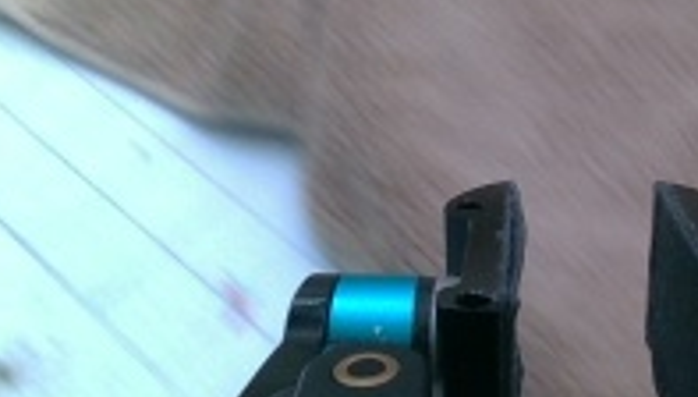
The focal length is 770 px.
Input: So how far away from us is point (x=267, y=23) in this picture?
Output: 0.227 metres.
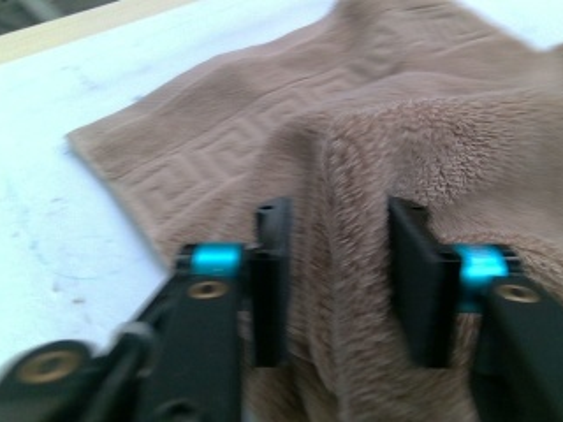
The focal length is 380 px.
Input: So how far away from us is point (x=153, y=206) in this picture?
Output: 0.212 metres.
